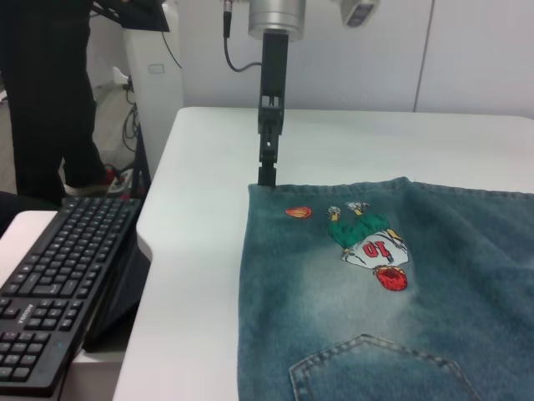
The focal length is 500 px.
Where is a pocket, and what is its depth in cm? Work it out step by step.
Pixel: (365, 368)
Edges: (290, 367), (459, 367)
Span in the image = 459 − 290 = 169 px
Real span ≈ 12.5 cm
Distance = focal length × real span / span in the image = 500 × 12.5 / 169 = 37.0 cm
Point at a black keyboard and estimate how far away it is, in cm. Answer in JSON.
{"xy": [73, 262], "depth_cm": 72.1}
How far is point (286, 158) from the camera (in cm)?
68.2
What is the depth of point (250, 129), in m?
0.77
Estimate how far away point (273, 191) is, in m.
0.60
